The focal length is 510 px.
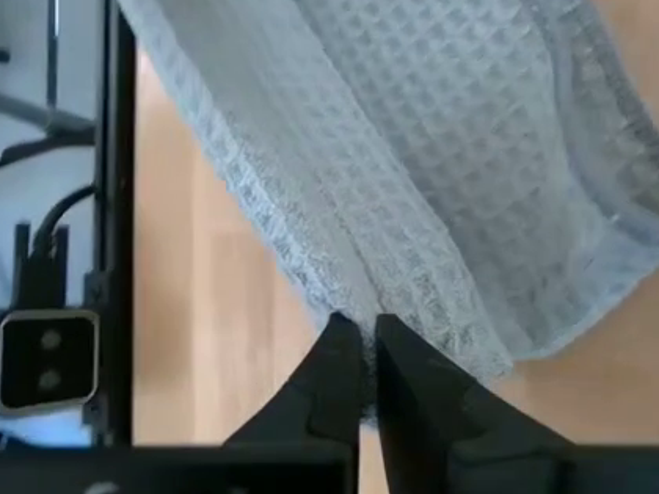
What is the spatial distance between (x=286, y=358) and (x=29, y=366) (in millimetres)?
130

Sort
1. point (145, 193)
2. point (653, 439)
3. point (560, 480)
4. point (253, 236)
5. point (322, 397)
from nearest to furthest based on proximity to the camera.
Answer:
point (560, 480), point (322, 397), point (653, 439), point (253, 236), point (145, 193)

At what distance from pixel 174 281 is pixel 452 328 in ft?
0.53

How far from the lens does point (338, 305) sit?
10.2cm

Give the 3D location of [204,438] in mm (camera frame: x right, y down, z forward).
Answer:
(-55, 85, 223)

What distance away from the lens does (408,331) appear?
0.304ft

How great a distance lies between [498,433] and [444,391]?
0.039 ft

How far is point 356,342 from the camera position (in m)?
0.09

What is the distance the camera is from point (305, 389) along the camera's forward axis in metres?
0.07

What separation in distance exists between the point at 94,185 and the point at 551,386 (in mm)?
244

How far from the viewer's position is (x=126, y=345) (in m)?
0.27

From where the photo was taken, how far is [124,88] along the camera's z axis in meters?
0.28

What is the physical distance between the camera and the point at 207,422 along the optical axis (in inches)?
8.74

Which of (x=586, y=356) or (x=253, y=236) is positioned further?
(x=253, y=236)

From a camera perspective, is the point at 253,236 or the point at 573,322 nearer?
the point at 573,322

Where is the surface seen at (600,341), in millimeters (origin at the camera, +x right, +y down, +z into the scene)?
(74, 26, 139)

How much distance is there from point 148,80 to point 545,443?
25.7 cm

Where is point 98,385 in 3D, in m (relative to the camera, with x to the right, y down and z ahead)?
(-0.119, 0.071, 0.259)

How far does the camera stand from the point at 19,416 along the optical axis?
0.23m

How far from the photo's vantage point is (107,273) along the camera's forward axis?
10.45 inches

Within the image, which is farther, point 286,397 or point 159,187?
point 159,187

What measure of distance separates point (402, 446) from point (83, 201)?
25.8 centimetres

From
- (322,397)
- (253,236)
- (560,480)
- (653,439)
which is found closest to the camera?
(560,480)
